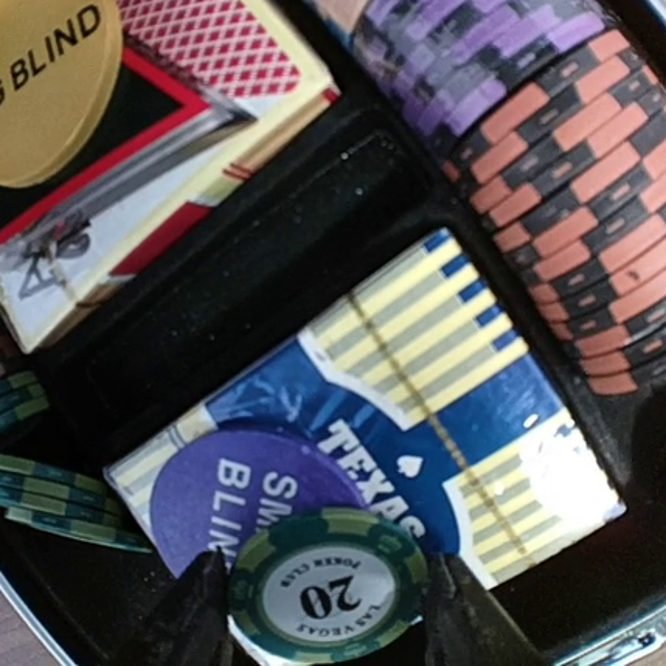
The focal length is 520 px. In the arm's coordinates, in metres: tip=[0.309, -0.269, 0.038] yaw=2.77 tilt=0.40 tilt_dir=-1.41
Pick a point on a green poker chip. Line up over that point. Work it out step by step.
Green poker chip: pixel (329, 581)
Going straight down, the gripper lands at: (329, 579)
Offset right in the picture ≈ 0.002 m
Offset up in the picture ≈ 0.002 m
Picture right, in the arm's axes = (cos(yaw), sin(yaw)) = (cos(2.77), sin(2.77)) = (-0.932, 0.363)
Picture up, in the arm's axes = (-sin(yaw), cos(yaw)) = (-0.363, -0.932)
Move = offset right * picture right + offset up * picture up = 0.002 * (-0.932, 0.363) + 0.002 * (-0.363, -0.932) = (-0.003, -0.001) m
Target = tip + move = (0.309, -0.269) + (-0.003, -0.001) = (0.306, -0.270) m
Distance to move = sqrt((-0.003)^2 + (-0.001)^2) = 0.003 m
Lined up before the move (within 0.02 m)? 0.003 < 0.02, so yes
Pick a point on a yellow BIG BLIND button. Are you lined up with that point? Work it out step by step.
Yellow BIG BLIND button: pixel (39, 53)
Going straight down, the gripper lands at: (329, 579)
Offset right in the picture ≈ -0.054 m
Offset up in the picture ≈ 0.102 m
Picture right, in the arm's axes = (cos(yaw), sin(yaw)) = (cos(2.77), sin(2.77)) = (-0.932, 0.363)
Picture up, in the arm's axes = (-sin(yaw), cos(yaw)) = (-0.363, -0.932)
Move = offset right * picture right + offset up * picture up = -0.054 * (-0.932, 0.363) + 0.102 * (-0.363, -0.932) = (0.013, -0.115) m
Target = tip + move = (0.309, -0.269) + (0.013, -0.115) = (0.322, -0.384) m
Distance to move = sqrt(0.013^2 + (-0.115)^2) = 0.116 m
Lined up (within 0.02 m)? 0.116 >= 0.02, so no
